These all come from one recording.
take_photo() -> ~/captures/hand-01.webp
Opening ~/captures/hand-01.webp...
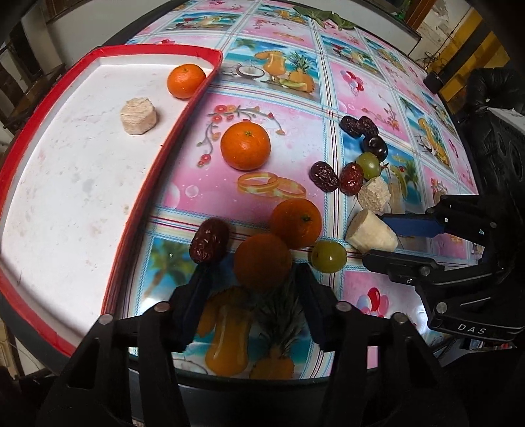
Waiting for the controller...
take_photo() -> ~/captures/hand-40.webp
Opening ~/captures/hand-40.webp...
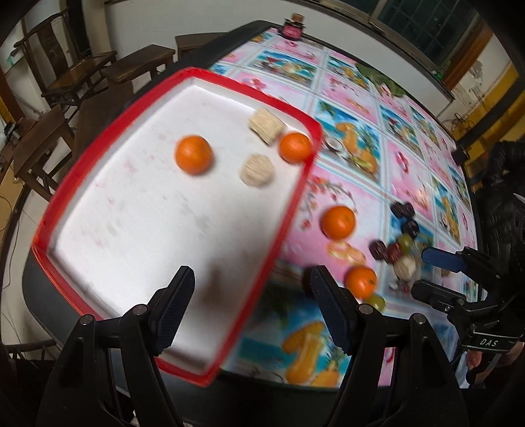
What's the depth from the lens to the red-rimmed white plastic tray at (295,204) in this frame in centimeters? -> 17.8
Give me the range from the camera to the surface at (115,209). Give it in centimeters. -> 16.2
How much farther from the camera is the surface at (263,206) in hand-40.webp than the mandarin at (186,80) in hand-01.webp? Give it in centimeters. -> 5.5
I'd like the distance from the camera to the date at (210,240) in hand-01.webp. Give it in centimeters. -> 12.2
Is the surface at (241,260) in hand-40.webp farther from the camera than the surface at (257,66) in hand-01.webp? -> nope
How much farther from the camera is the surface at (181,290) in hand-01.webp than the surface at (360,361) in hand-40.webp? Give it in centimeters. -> 4.4
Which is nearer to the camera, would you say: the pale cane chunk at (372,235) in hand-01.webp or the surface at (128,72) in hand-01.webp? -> pale cane chunk at (372,235) in hand-01.webp
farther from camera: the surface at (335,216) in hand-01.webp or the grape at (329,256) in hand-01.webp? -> surface at (335,216) in hand-01.webp
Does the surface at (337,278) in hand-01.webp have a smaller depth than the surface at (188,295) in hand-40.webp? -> nope
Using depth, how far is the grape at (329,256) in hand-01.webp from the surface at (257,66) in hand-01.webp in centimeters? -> 22.6
